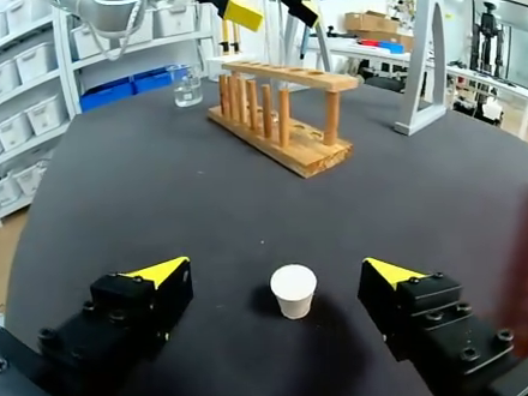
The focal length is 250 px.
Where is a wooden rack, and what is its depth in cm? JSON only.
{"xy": [309, 150], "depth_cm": 25.2}
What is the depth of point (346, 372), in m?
0.09
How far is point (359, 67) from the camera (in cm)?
318.9
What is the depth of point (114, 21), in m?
0.29
